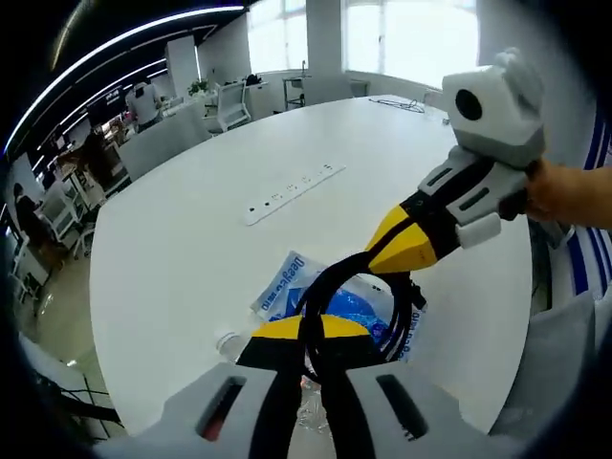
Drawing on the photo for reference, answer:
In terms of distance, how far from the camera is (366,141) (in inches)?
25.02

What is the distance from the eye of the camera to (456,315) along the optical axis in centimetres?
22.6

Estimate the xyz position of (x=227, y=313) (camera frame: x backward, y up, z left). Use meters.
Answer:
(-0.252, -0.123, 0.121)

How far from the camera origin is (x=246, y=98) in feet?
8.178

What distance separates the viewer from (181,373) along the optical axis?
0.585 feet

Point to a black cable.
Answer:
[359, 287]

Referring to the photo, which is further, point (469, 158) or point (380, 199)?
point (380, 199)

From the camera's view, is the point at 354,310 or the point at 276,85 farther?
the point at 276,85

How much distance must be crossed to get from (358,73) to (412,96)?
795mm

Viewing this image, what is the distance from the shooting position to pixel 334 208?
39.4 cm

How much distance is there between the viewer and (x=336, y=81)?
4.415 ft

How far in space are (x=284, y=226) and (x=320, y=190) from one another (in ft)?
0.410

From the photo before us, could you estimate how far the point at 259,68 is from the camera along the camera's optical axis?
10.122 ft

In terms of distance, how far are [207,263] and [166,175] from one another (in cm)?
47.4

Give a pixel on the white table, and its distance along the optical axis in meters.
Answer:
(172, 258), 0.317 meters

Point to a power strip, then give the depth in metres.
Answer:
[292,191], 0.436 metres

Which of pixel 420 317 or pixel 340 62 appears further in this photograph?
pixel 340 62

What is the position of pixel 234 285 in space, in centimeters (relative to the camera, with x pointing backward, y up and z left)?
(-28.3, -8.9, 11.8)

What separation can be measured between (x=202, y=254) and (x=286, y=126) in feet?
2.131

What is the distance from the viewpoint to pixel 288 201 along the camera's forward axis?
41.5cm
